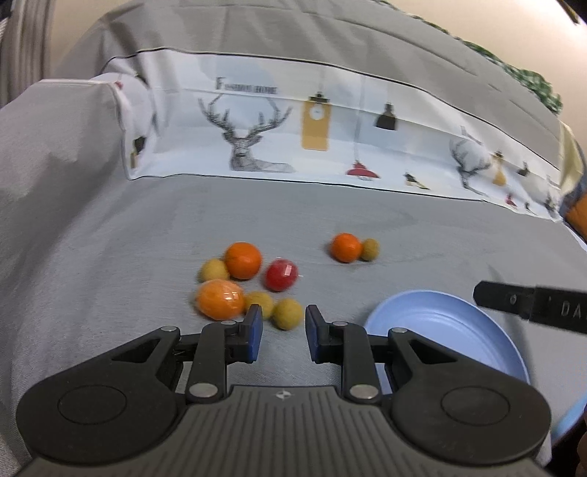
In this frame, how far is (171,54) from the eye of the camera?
0.408 metres

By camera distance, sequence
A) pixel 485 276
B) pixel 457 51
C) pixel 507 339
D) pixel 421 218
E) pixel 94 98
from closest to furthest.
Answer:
pixel 507 339
pixel 94 98
pixel 485 276
pixel 421 218
pixel 457 51

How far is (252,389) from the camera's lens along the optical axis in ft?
0.201

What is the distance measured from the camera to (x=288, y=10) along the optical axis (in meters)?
0.425

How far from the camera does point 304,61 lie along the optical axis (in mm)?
484

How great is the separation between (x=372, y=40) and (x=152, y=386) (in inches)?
27.29

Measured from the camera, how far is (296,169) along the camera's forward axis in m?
0.523

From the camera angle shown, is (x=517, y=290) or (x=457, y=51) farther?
(x=457, y=51)

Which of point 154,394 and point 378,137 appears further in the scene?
point 378,137

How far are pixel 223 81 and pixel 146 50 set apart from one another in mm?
183

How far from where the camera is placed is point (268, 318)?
0.234 m

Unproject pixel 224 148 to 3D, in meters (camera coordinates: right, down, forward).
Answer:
(-0.124, -0.194, 0.516)

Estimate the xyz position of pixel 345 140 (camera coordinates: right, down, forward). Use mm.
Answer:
(133, -235, 573)

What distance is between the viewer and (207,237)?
1.030ft

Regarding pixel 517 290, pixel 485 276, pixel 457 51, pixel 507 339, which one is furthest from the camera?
pixel 457 51

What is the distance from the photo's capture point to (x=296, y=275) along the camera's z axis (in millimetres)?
267

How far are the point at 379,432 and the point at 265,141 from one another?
0.559m

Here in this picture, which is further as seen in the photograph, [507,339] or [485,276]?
[485,276]

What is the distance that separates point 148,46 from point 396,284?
612 millimetres

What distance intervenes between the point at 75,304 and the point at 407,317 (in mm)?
325

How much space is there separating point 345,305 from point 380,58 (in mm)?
559

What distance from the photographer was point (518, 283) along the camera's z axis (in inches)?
13.27

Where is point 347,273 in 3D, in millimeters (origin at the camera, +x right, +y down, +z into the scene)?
(71, 32, 309)
